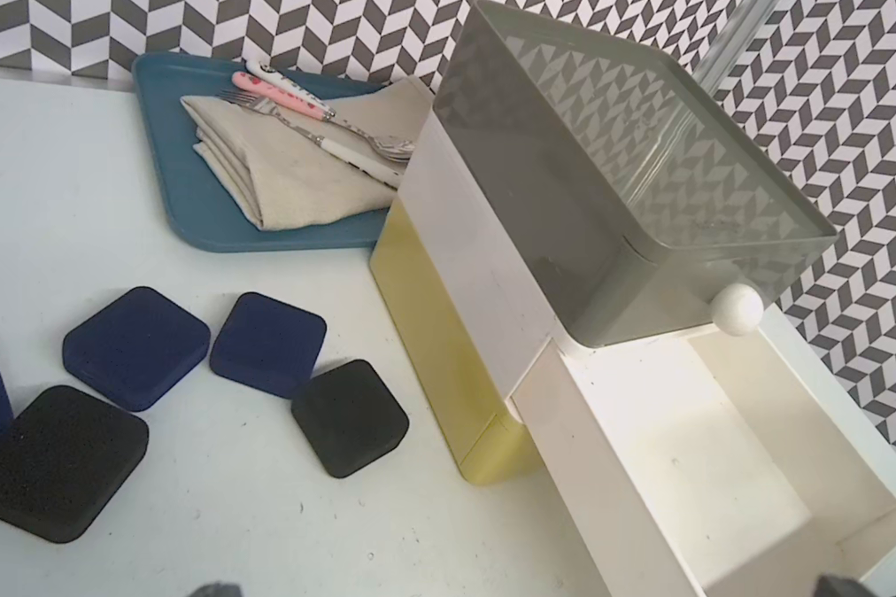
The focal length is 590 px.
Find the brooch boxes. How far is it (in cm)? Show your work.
Position in the image: (55, 464)
Endpoints: (9, 426), (107, 503)
Apparent size = √((107 − 9)² + (503 − 426)²) = 125 px
Actual size ≈ 6.1 cm
Distance = focal length × actual size ÷ apparent size = 590 × 6.1 ÷ 125 = 28.8 cm
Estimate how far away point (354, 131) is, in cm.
54.4
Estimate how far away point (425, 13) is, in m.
0.58
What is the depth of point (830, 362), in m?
0.77
